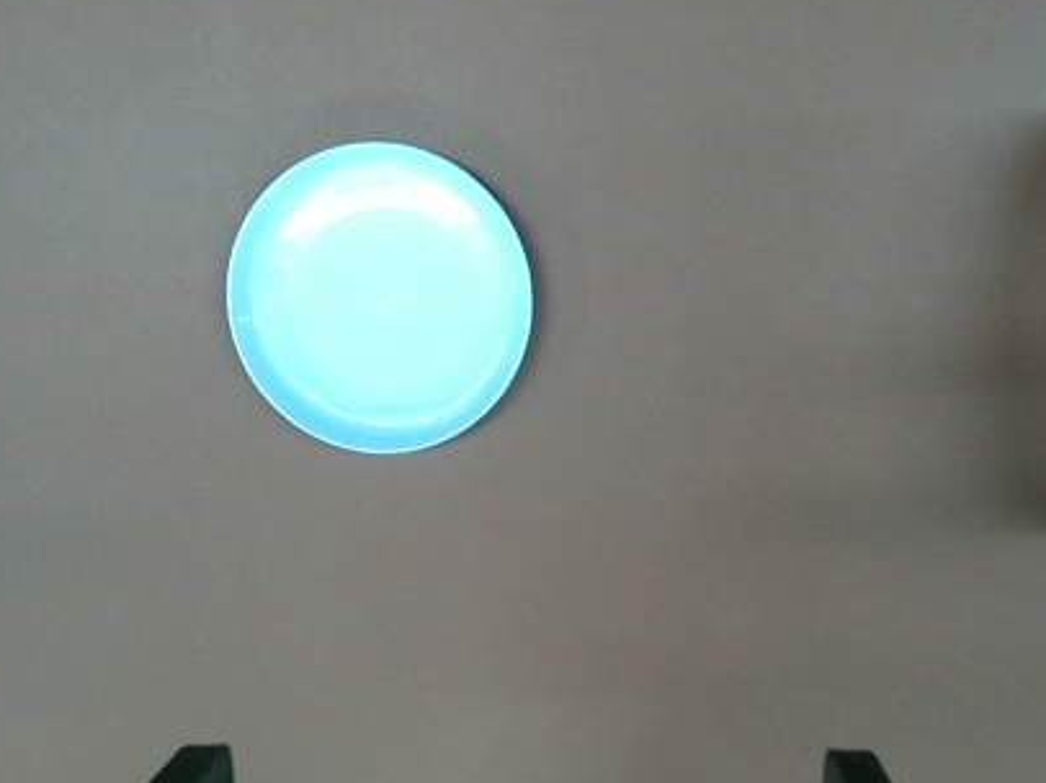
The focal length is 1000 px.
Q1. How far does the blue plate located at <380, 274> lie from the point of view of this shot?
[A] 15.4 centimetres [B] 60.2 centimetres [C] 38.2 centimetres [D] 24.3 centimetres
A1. [B] 60.2 centimetres

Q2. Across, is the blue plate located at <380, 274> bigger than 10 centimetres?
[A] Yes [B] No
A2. [A] Yes

